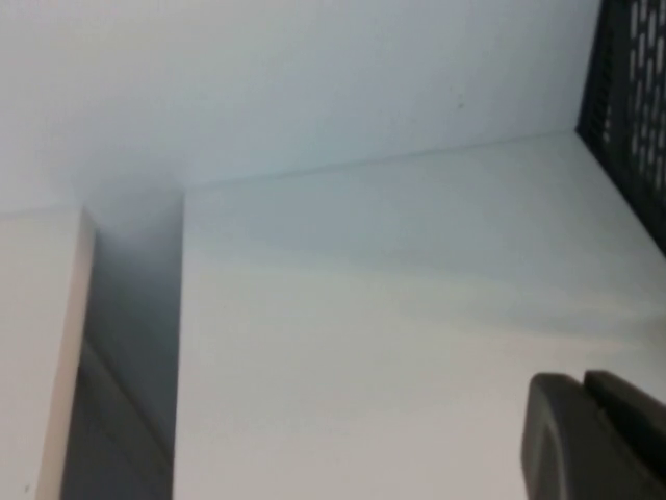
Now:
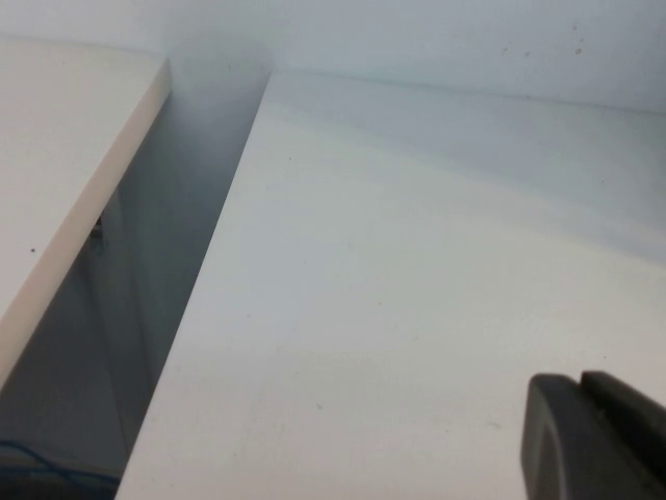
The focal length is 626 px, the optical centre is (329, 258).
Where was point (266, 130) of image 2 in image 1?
[194, 279]
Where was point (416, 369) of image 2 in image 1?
out of view
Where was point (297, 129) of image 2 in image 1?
[222, 269]
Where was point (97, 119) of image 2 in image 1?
[36, 316]
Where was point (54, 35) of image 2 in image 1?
out of view
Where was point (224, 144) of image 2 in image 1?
[161, 257]
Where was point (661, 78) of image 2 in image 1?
[542, 105]
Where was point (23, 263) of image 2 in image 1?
out of view
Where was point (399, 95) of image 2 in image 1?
[307, 191]
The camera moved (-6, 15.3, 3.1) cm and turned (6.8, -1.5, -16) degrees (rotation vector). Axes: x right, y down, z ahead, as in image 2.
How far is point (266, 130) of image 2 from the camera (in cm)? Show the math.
Same point in image 1: (194, 279)
Lens distortion: small
Without the rotation = (194, 279) rotated by (-6.8, 1.5, 16) degrees = (199, 317)
Disparity in y = 317 − 130 = 187 px
Pixels from centre = 317 − 258 = 59 px
Depth = (focal length × move down − pixels from centre × move ahead) ÷ disparity = (626 × 15.3 − 59 × 3.1) ÷ 187 = (9577.8 − 182.9) ÷ 187 = 9394.9 ÷ 187 = 50.2 cm
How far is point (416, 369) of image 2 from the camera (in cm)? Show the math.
Same point in image 1: out of view, so can't triangulate
Depth ≈ 32.2 cm
